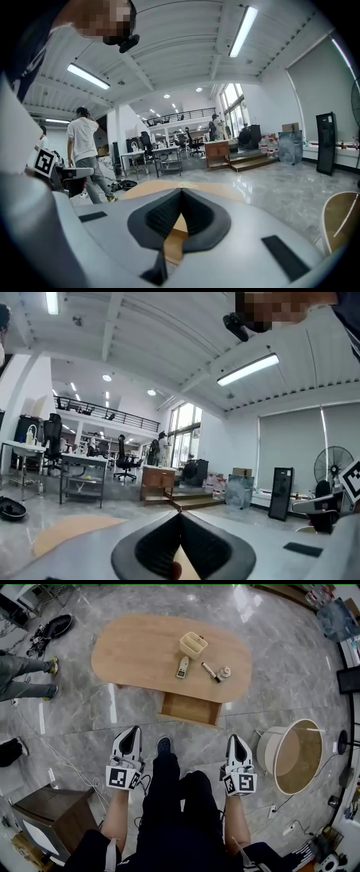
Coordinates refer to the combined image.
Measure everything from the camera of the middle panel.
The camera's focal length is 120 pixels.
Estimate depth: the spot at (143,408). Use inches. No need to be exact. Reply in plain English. The spot at (143,408) sits 248 in from the camera.
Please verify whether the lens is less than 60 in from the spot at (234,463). Nope.
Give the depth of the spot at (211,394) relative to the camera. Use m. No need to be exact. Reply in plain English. The camera sees the spot at (211,394) at a depth of 3.37 m.
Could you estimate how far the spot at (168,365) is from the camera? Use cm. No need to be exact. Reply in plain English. Along the camera's viewing axis, the spot at (168,365) is 248 cm out.
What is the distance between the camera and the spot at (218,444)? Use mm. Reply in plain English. Measured from the camera, the spot at (218,444) is 4214 mm away.
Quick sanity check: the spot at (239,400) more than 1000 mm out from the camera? Yep.
